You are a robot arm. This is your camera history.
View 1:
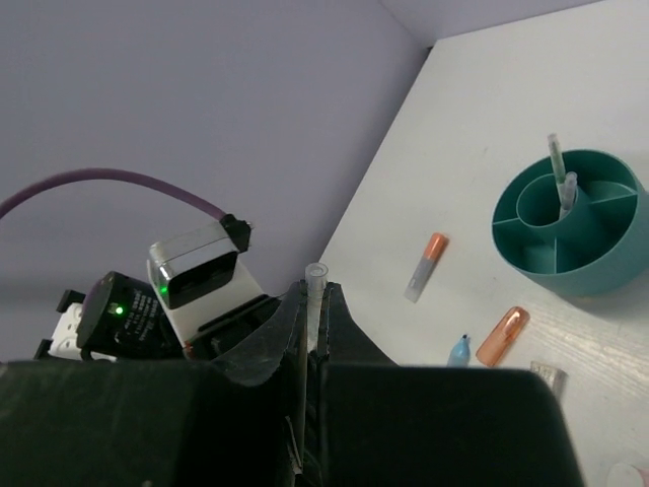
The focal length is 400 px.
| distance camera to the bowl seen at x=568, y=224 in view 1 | 39.0 centimeters |
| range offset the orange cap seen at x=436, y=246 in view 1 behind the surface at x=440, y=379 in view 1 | 60.6 centimeters |
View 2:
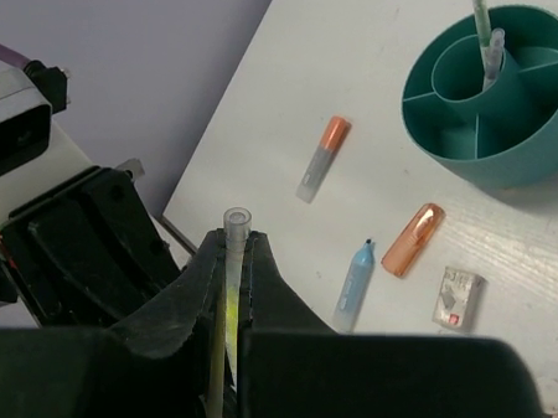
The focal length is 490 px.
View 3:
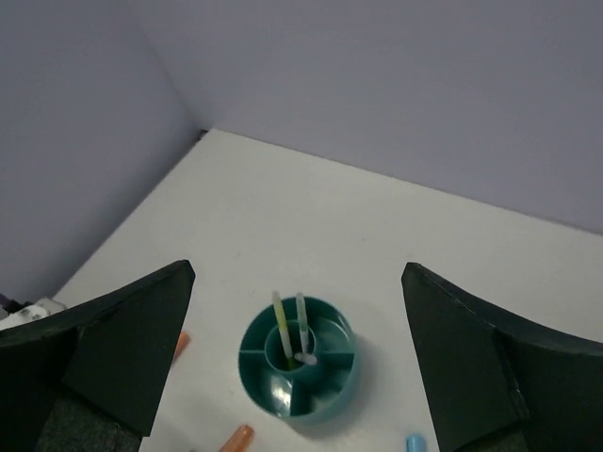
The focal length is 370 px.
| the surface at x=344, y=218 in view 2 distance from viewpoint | 59.6 centimeters |
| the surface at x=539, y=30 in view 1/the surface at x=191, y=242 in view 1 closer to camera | the surface at x=191, y=242 in view 1 |
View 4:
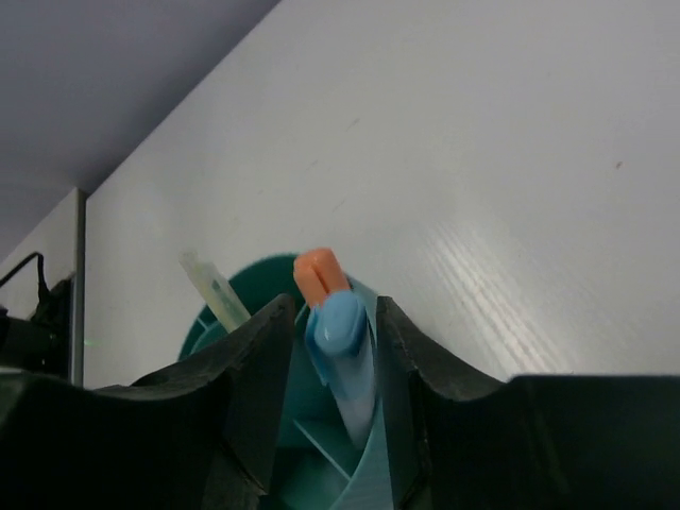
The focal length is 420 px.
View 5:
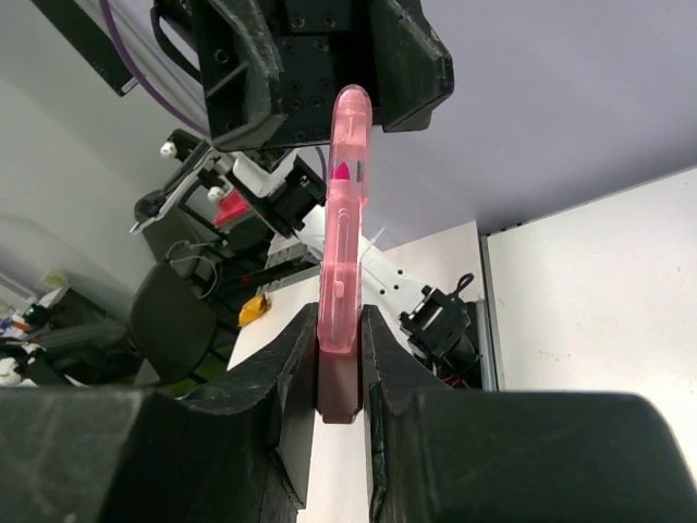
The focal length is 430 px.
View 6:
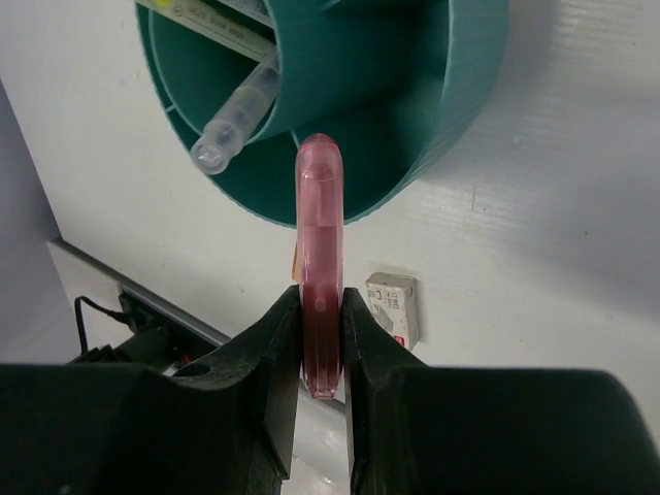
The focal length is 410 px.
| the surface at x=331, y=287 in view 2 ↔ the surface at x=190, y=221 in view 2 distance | 33.0 centimeters |
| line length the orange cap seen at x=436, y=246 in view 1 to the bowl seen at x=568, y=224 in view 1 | 25.8 centimeters |
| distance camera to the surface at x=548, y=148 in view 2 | 38.9 centimeters |
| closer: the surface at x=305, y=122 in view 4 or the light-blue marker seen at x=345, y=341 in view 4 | the light-blue marker seen at x=345, y=341 in view 4 |
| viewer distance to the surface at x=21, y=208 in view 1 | 66.5 centimeters |
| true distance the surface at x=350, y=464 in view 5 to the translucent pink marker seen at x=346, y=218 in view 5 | 60.7 centimeters |
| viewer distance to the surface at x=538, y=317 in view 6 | 23.9 centimeters |
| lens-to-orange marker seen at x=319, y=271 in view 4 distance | 19.9 centimeters |
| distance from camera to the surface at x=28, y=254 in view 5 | 241.7 centimeters |
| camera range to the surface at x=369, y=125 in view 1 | 94.3 centimeters |
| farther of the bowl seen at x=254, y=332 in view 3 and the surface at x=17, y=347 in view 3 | the bowl seen at x=254, y=332 in view 3 |
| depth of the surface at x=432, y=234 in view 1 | 65.3 centimeters |
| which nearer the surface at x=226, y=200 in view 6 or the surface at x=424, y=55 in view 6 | the surface at x=424, y=55 in view 6 |
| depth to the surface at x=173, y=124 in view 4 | 61.1 centimeters |
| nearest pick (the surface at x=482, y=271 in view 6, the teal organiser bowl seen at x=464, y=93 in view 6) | the teal organiser bowl seen at x=464, y=93 in view 6 |
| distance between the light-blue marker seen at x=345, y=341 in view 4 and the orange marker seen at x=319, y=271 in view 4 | 3.6 centimeters |
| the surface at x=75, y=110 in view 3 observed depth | 69.2 centimeters |
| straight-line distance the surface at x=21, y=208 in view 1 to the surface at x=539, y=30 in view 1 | 93.3 centimeters |
